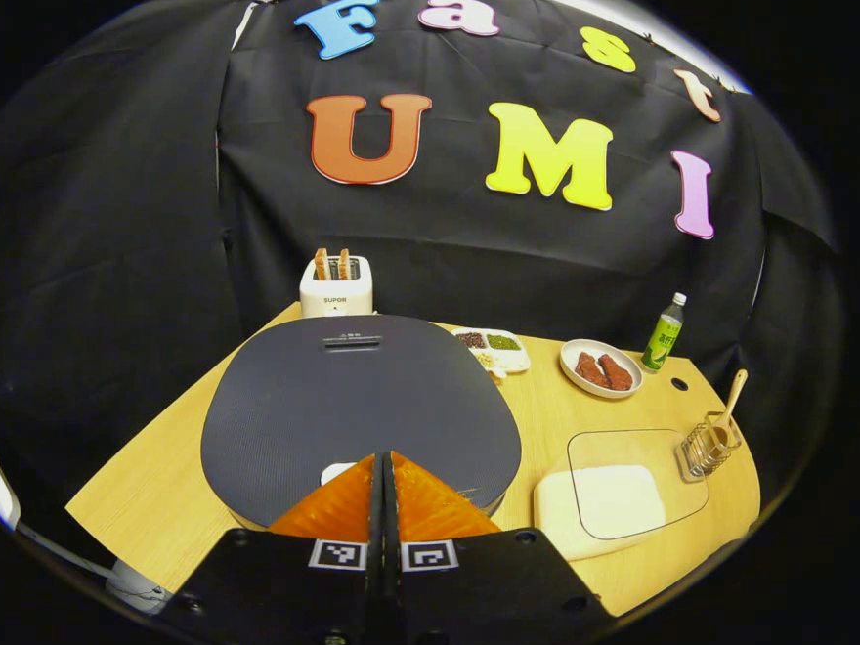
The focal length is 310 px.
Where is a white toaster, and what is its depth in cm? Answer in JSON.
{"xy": [336, 286], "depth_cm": 51.6}
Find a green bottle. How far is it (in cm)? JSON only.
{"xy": [662, 332], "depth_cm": 47.7}
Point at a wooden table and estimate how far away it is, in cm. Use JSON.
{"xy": [161, 487], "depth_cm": 24.7}
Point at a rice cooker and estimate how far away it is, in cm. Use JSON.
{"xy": [357, 399], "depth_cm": 19.0}
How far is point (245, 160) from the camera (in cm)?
66.9
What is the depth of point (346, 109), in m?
0.605
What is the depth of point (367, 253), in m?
0.785
